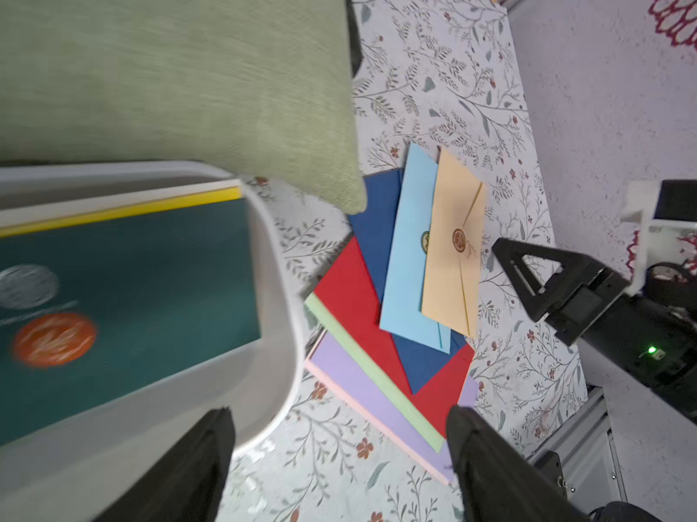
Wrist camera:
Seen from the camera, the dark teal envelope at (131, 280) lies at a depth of 6.1 in.
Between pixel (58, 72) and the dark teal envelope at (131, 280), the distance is 3.5 in.
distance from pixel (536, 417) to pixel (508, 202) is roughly 12.0 in
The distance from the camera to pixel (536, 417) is 17.0 in.
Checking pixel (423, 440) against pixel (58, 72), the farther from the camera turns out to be pixel (423, 440).
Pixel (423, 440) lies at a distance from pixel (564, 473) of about 12.3 in.
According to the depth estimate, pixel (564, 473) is 17.6 in from the camera.
